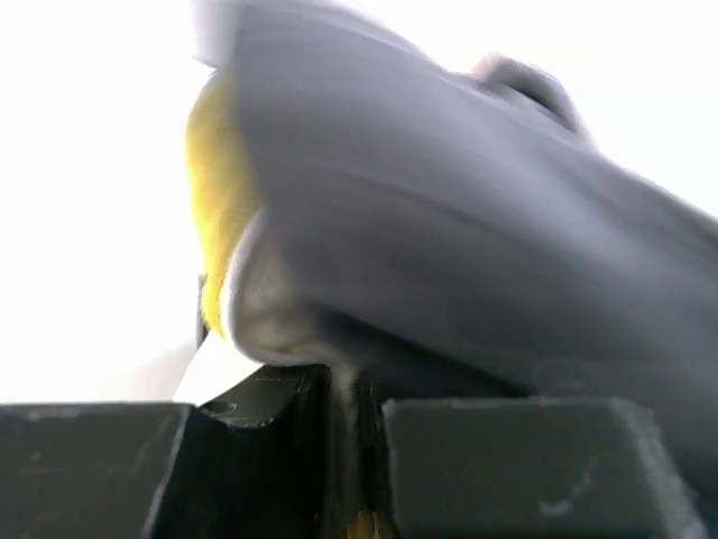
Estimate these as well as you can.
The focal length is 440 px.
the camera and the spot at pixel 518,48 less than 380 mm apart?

no

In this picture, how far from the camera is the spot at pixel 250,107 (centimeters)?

Estimated at 14.9 cm.

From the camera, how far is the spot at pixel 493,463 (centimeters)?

3.1 cm.

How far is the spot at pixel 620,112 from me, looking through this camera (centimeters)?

It's 62.2 cm away.

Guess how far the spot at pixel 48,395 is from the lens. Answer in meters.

It's 0.289 m away.

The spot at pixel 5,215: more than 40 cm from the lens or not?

no

